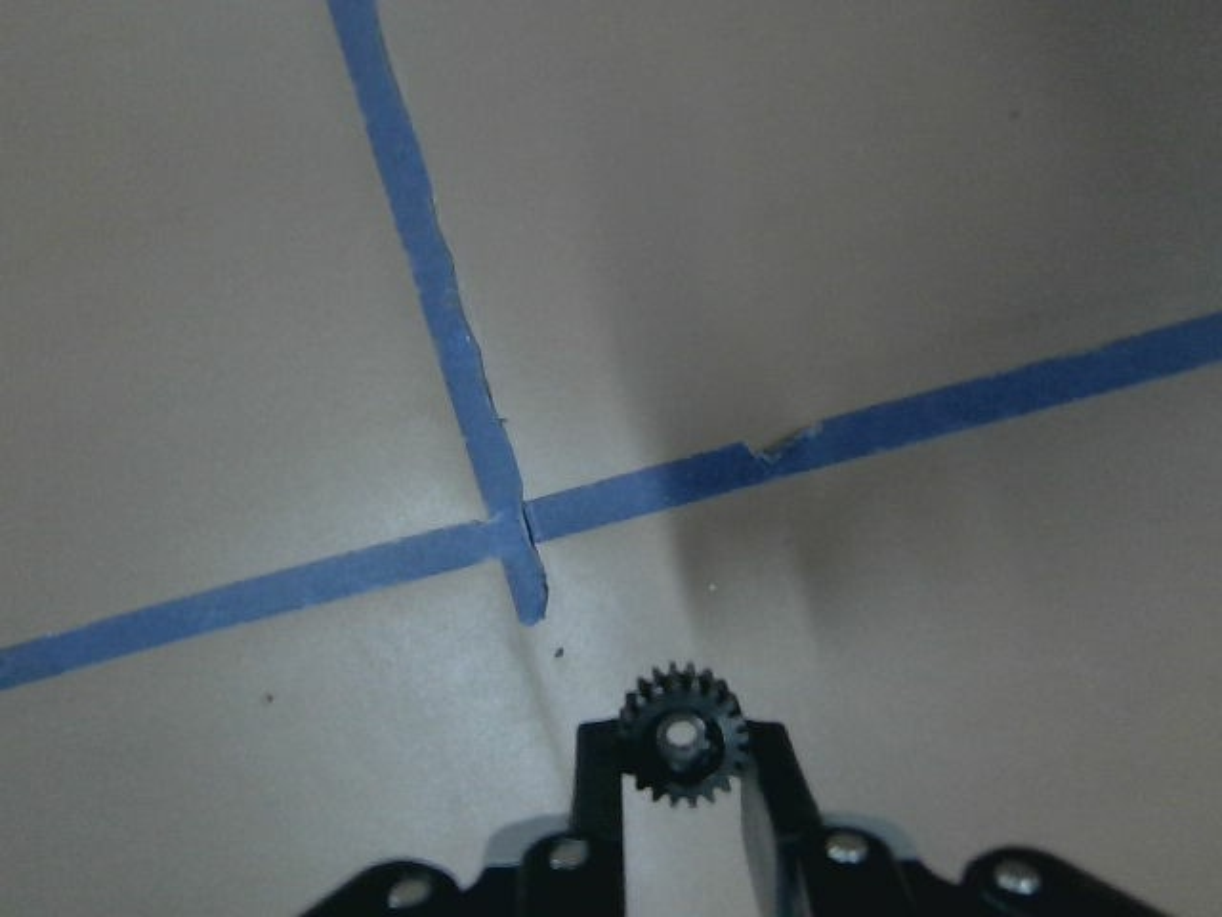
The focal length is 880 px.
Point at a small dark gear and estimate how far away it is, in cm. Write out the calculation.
Pixel: (680, 721)
Edge pixels: (683, 667), (683, 797)
Apparent span = 797 − 667 = 130 px
Real span ≈ 2.1 cm
Depth = focal length × real span / apparent span = 880 × 2.1 / 130 = 14.2 cm
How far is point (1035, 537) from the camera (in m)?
0.189
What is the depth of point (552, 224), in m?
0.188
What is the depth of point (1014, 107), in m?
0.176
